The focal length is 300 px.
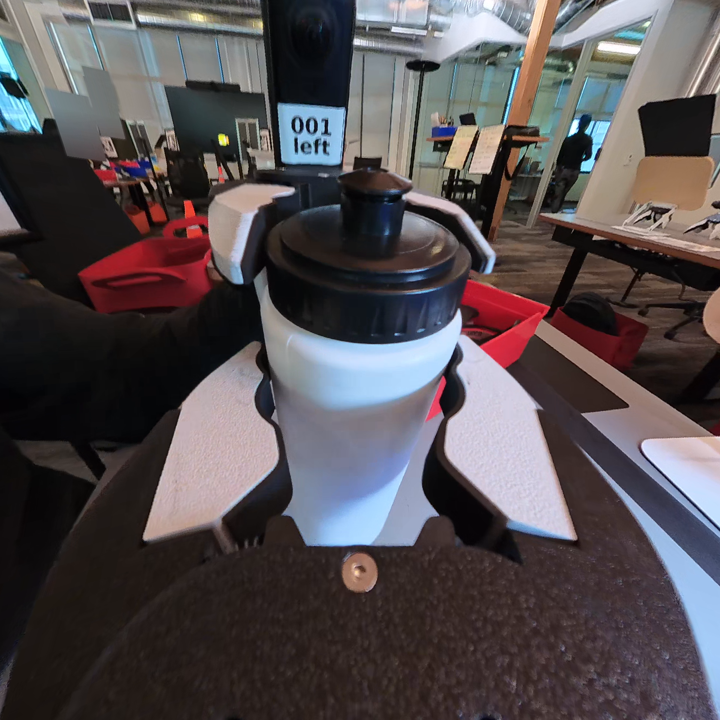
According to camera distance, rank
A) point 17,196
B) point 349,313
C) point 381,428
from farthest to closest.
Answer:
point 17,196
point 381,428
point 349,313

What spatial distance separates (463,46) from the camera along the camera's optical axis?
4.65 m

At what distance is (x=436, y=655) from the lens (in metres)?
0.04

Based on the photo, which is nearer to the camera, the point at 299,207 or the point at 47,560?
the point at 299,207

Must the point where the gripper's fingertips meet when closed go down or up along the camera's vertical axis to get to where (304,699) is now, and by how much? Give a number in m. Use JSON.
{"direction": "down", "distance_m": 0.051}

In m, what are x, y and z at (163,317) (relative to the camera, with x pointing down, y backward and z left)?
(-0.046, -0.324, 0.210)

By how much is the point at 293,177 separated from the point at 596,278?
13.507 ft

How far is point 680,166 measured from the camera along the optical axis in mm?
1420

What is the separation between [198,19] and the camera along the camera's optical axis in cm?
469.8

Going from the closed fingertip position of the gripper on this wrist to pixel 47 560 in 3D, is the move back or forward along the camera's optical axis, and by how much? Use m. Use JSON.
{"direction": "forward", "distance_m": 0.103}

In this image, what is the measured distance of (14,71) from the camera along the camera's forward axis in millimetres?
4537

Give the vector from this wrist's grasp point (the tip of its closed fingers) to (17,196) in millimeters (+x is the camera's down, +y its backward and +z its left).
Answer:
(-264, -360, 571)

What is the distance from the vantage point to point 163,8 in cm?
453.2

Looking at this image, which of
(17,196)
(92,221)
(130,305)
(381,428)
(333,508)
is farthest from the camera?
(92,221)

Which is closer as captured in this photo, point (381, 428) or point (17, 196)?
point (381, 428)

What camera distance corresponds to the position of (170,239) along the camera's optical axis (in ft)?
3.39

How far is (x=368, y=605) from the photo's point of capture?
0.150 feet

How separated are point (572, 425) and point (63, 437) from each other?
60.2cm

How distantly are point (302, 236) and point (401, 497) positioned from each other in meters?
0.30

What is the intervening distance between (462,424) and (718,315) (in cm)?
44.3

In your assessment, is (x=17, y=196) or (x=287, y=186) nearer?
(x=287, y=186)

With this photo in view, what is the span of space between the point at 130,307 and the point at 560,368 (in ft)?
3.19

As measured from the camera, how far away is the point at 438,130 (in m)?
3.40

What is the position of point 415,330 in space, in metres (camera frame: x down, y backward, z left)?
(-0.008, -0.084, -0.015)

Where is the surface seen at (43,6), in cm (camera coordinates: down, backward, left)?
(-520.7, -445.5, 466.5)

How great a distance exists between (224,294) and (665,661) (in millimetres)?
309

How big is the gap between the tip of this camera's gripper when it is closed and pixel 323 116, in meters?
0.14
